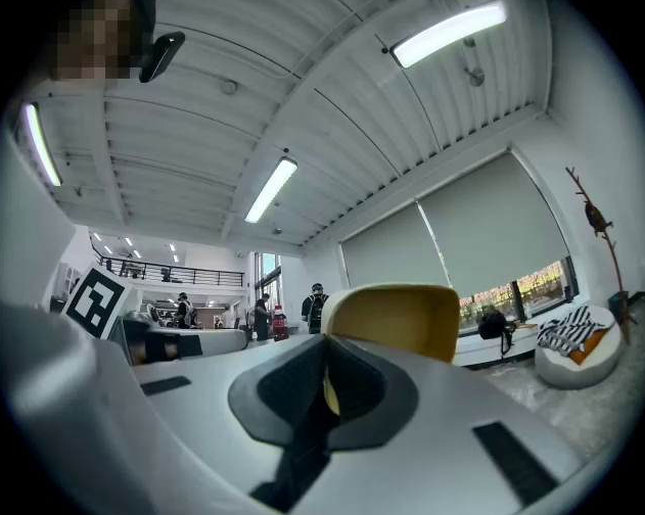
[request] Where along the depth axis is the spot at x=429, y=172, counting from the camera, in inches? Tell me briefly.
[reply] The distance from the camera to the spot at x=429, y=172 is 72.0 in.
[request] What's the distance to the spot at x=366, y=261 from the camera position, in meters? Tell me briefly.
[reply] The camera is separated from the spot at x=366, y=261 by 2.807 m.
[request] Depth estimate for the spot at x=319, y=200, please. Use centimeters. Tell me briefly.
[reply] The estimated depth of the spot at x=319, y=200 from the camera is 248.8 cm.
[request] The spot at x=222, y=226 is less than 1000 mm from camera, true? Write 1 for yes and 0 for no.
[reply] 0
